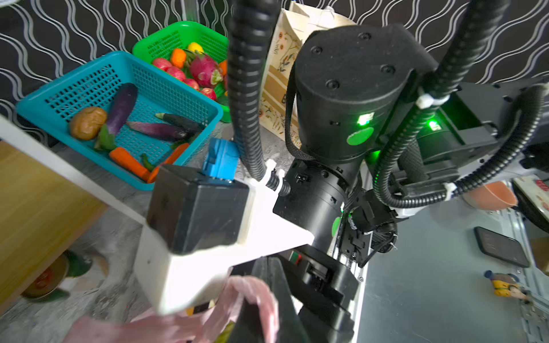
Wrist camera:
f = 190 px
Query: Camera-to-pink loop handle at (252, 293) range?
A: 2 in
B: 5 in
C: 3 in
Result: C
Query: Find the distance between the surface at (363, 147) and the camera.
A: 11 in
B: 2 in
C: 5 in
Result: C
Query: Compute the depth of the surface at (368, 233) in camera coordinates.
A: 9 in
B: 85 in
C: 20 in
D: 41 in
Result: C
